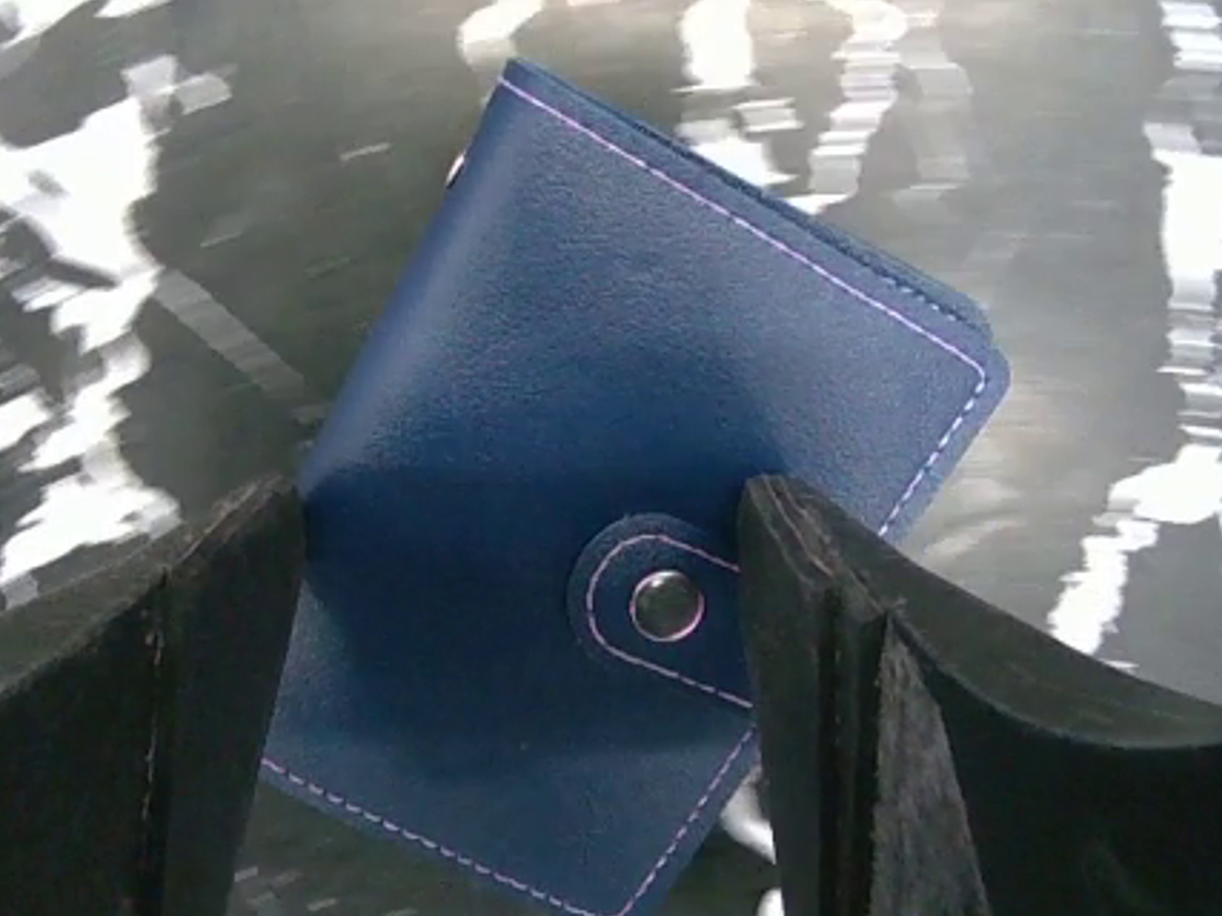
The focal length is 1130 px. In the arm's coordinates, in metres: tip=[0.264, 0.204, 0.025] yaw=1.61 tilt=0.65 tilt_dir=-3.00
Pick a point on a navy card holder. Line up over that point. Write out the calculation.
Navy card holder: at (619, 333)
Where the gripper would land: (518, 498)
Error right in the picture: about 0.013 m
Error up in the picture: about 0.023 m
Picture right, in the arm's axes = (cos(yaw), sin(yaw)) = (cos(1.61), sin(1.61)) = (-0.039, 0.999)
Picture up, in the arm's axes = (-sin(yaw), cos(yaw)) = (-0.999, -0.039)
Move = error right * picture right + error up * picture up = 0.013 * (-0.039, 0.999) + 0.023 * (-0.999, -0.039) = (-0.023, 0.012) m
Goal = tip + move = (0.264, 0.204) + (-0.023, 0.012) = (0.241, 0.216) m
Distance to move = sqrt((-0.023)^2 + 0.012^2) = 0.026 m
Lined up already (within 0.02 m)? 0.026 >= 0.02, so no
